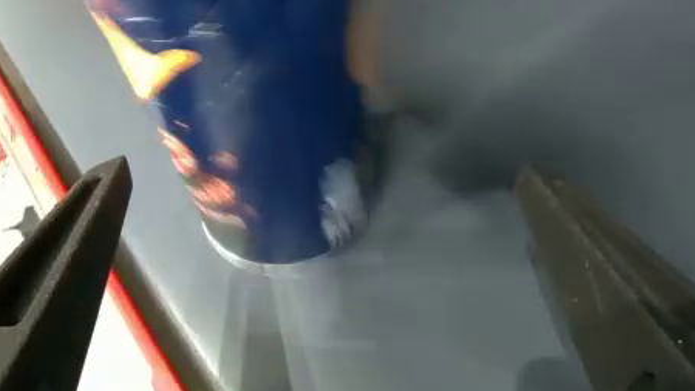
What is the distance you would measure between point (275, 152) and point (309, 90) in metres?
0.021

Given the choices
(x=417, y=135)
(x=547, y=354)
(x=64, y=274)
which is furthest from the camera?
(x=417, y=135)

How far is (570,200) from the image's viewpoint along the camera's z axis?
0.356 ft

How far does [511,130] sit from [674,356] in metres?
0.157

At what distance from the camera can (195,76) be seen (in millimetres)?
110

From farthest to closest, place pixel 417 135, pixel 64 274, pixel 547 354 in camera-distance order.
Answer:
pixel 417 135
pixel 547 354
pixel 64 274

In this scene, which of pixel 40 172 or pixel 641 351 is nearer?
pixel 641 351

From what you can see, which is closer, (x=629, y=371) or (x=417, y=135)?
(x=629, y=371)

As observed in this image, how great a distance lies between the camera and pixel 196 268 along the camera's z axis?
0.195 metres

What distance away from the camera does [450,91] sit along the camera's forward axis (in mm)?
239

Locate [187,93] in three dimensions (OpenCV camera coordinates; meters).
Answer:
(-0.038, -0.024, 0.115)

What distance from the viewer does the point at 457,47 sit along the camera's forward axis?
25.4 cm

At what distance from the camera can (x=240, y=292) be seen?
0.618 feet

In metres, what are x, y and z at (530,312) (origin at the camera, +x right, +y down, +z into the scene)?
(0.061, 0.040, 0.180)

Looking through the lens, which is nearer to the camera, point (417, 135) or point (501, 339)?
point (501, 339)

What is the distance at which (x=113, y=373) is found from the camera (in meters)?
0.175

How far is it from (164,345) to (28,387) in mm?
117

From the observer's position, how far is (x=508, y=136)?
223 millimetres

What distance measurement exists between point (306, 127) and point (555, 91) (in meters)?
0.148

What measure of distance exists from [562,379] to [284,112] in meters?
0.122

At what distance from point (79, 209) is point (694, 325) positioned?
109 millimetres

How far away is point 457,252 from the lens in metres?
0.194

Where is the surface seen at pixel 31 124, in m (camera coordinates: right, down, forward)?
(-0.163, -0.037, 0.243)
